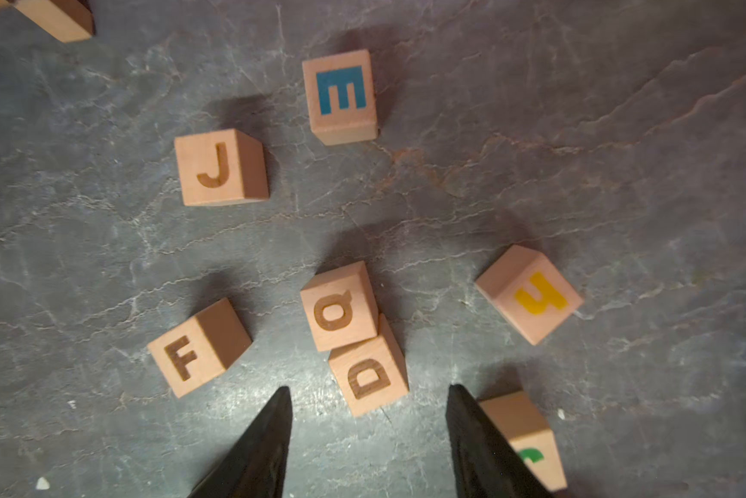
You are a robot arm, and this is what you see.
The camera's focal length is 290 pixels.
the lettered cube located at (198, 349) width = 2.9 centimetres.
camera-to-lettered cube located at (198, 349) distance = 13.9 centimetres.
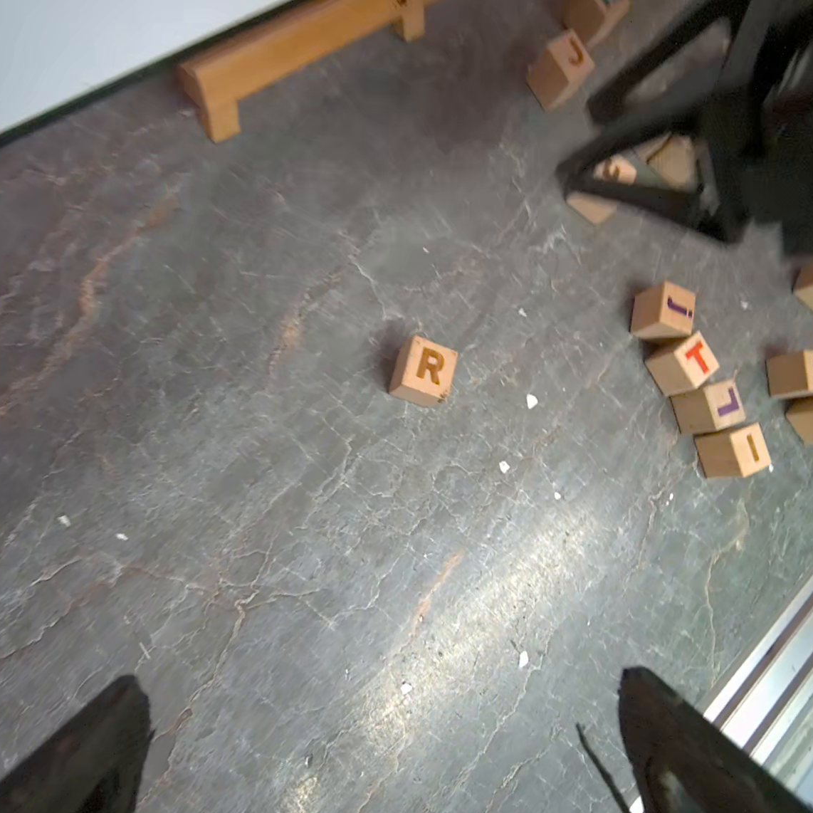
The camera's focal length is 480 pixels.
the light-wood letter block located at (423, 371) width = 3.5 centimetres.
camera-to-light-wood letter block located at (423, 371) distance = 28.3 centimetres.
